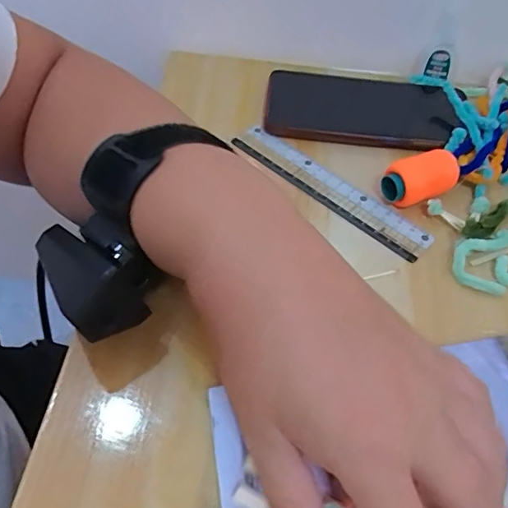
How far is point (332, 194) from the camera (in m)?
0.330
